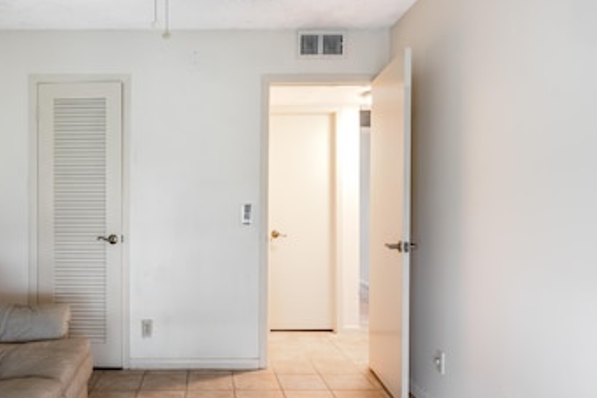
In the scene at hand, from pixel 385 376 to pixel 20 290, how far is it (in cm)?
253

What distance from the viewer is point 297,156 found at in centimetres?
455

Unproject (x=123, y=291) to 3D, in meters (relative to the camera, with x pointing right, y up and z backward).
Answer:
(-1.25, -0.66, -3.12)

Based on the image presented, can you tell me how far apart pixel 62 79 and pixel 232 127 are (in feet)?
4.11

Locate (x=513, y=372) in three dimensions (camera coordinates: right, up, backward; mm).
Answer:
(861, -725, -2117)

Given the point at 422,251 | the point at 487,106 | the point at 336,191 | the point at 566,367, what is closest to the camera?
the point at 566,367

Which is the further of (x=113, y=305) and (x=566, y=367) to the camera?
(x=113, y=305)

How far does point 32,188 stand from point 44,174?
133mm

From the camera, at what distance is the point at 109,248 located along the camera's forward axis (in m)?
3.13

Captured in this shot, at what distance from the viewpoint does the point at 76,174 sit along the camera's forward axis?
3095mm

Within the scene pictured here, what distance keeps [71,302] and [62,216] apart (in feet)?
2.03

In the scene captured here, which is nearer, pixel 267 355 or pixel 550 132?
pixel 550 132

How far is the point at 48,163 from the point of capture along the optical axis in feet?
10.1

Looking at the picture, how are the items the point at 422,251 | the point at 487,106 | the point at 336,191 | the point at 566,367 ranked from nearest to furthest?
the point at 566,367, the point at 487,106, the point at 422,251, the point at 336,191

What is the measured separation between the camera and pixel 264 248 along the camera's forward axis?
3.32 m

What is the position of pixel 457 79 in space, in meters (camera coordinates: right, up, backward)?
(0.78, 0.61, -2.61)

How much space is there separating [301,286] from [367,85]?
1982 millimetres

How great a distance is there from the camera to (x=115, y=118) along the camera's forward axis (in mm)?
3137

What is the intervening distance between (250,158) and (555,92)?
1.89m

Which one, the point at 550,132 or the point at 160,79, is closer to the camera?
the point at 550,132

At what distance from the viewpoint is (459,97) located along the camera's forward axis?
260 centimetres

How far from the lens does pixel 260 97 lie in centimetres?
334

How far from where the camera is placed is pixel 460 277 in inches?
101
